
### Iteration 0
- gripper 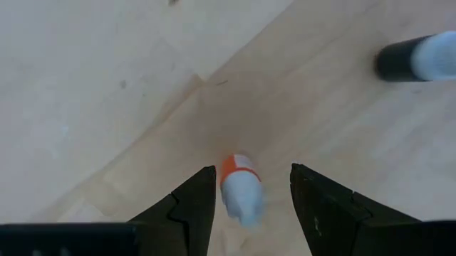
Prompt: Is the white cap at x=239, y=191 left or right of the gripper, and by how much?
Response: Left 0.006 m


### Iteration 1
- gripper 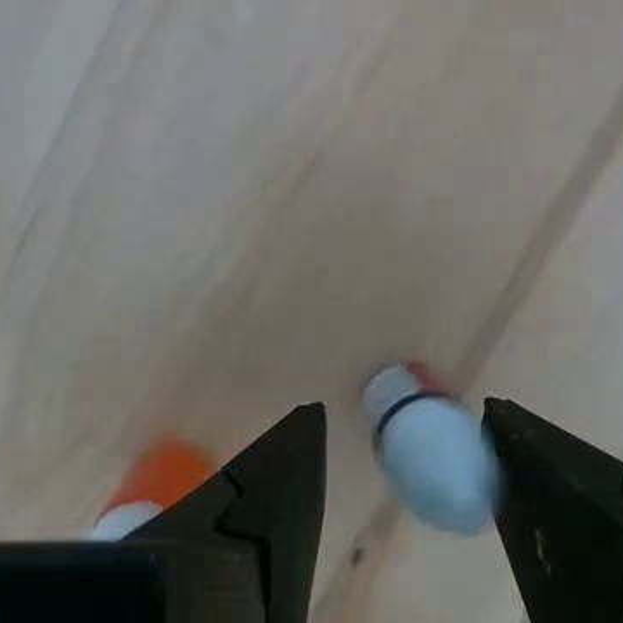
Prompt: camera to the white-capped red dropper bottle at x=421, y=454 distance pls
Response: 0.095 m


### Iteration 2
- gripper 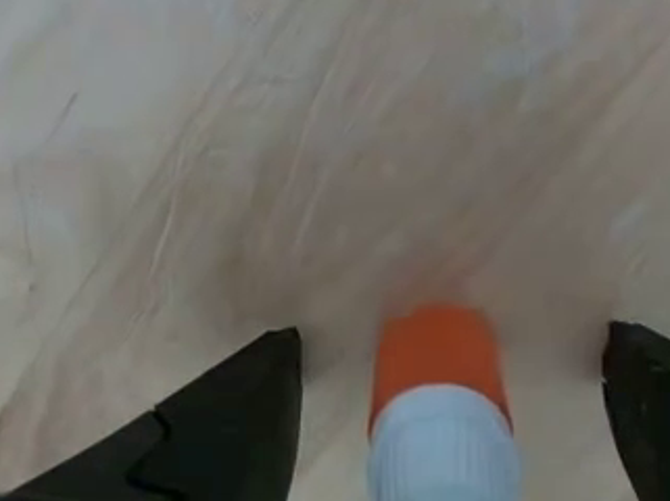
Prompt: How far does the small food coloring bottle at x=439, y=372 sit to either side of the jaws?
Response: Left 0.003 m


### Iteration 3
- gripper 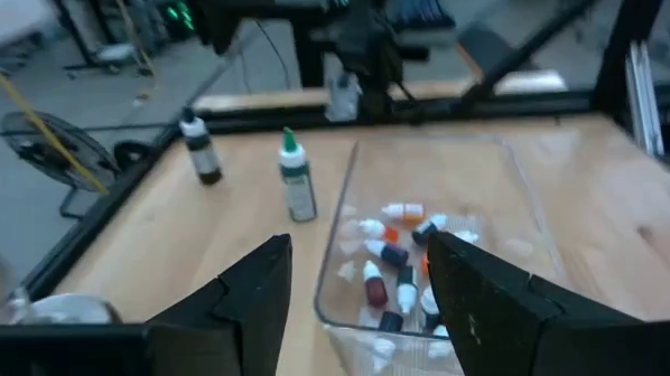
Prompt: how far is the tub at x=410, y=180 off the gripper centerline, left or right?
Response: Right 0.107 m


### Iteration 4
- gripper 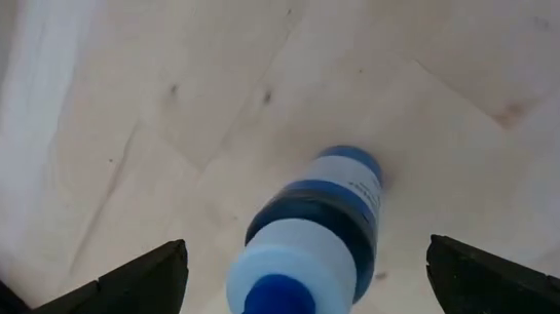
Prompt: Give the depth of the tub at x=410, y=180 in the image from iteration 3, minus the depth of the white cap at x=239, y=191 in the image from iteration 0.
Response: 0.398 m

